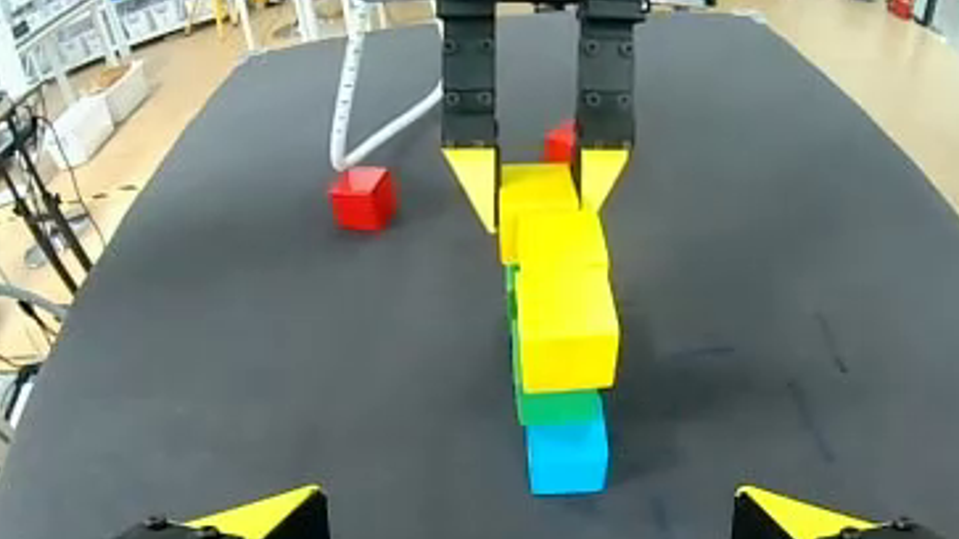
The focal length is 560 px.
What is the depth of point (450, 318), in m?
0.289
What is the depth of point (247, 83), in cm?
53.5
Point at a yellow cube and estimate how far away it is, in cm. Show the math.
Position in the image: (566, 307)
Opposite edges: (564, 271), (569, 390)
Size in pixels = sqrt((569 - 564)^2 + (390 - 271)^2) = 119 px
Physical size ≈ 3.8 cm
Distance = focal length * physical size / size in pixels = 560 * 3.8 / 119 = 17.9 cm
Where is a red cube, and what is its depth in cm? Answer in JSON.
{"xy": [365, 194], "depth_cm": 32.3}
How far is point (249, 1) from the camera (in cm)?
320.3
